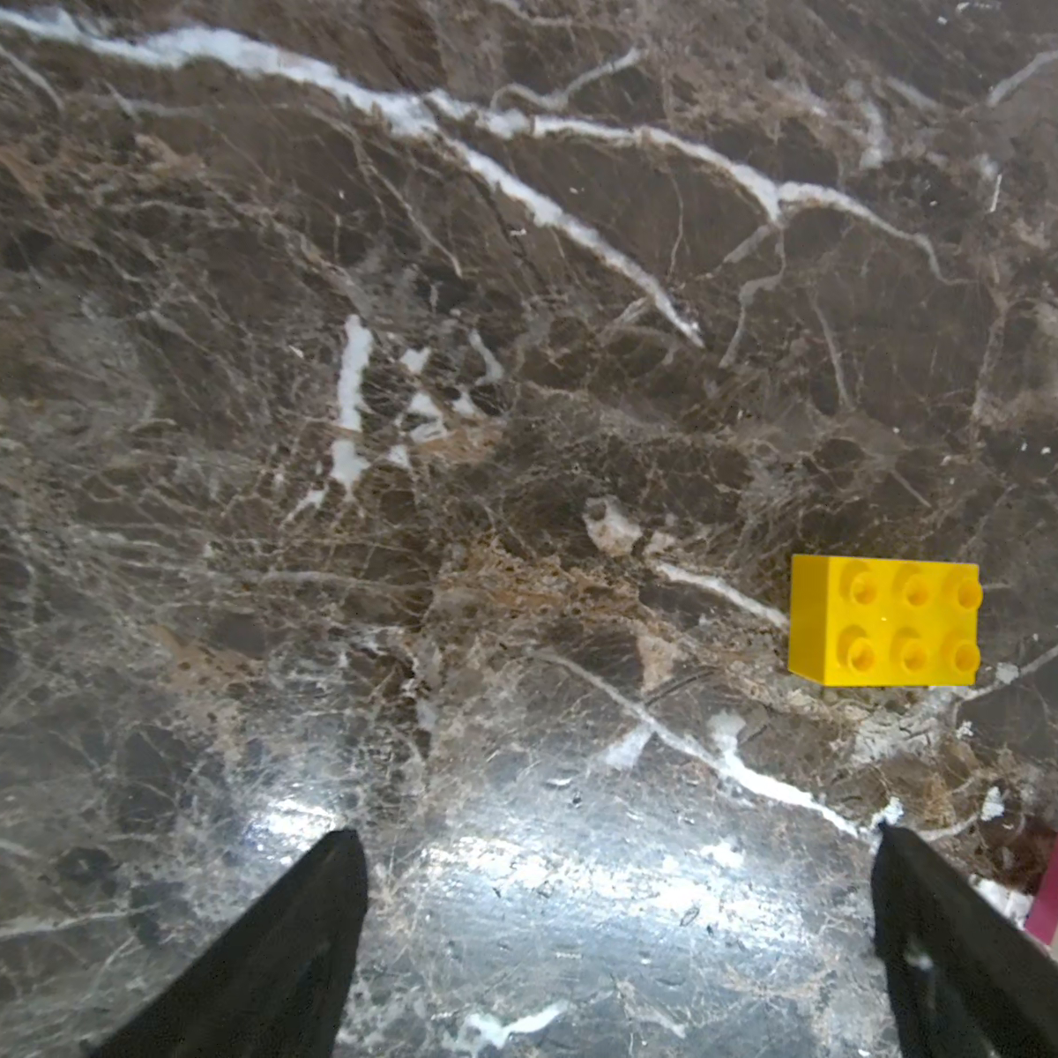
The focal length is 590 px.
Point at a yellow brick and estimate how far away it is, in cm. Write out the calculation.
Location: (879, 614)
Edges: (790, 619), (976, 626)
Size in the image = √((976 - 790)² + (626 - 619)²) = 186 px
True size ≈ 5.1 cm
Depth = focal length · true size / size in the image = 590 · 5.1 / 186 = 16.2 cm
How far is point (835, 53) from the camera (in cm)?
17.9
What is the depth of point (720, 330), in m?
0.17
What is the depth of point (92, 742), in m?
0.13
